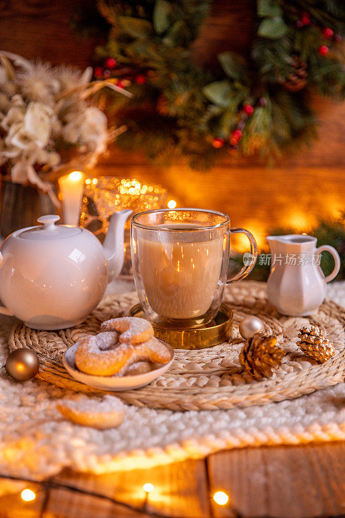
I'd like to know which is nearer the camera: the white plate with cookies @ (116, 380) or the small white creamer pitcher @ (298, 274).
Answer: Looking at the white plate with cookies @ (116, 380) and the small white creamer pitcher @ (298, 274), what sits nearer the lens is the white plate with cookies.
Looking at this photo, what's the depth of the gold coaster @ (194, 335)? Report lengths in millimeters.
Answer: In this image, the depth of the gold coaster @ (194, 335) is roughly 638 millimeters.
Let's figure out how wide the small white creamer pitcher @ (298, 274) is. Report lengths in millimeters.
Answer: The breadth of the small white creamer pitcher @ (298, 274) is about 79 millimeters.
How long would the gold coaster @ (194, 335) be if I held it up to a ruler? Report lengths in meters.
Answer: Measured along its longest side, the gold coaster @ (194, 335) is about 0.089 meters.
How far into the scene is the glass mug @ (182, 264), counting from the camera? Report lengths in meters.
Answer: The camera sees the glass mug @ (182, 264) at a depth of 0.637 meters.
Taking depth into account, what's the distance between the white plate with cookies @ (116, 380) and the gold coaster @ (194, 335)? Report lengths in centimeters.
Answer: Straight-line distance, the white plate with cookies @ (116, 380) to the gold coaster @ (194, 335): 10.4 centimeters.
